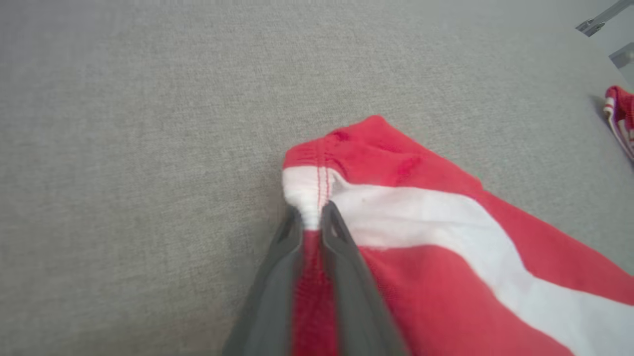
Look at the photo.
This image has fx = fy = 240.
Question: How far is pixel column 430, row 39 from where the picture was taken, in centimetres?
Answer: Approx. 19.6 centimetres.

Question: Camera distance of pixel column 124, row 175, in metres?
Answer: Approx. 0.102 metres.

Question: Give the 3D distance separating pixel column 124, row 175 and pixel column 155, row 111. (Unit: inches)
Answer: Approx. 1.4 inches.

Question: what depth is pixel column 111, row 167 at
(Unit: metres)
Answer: Approx. 0.102 metres.

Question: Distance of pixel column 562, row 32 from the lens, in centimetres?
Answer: Approx. 29.3 centimetres.

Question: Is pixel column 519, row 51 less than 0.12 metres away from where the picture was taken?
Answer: No.

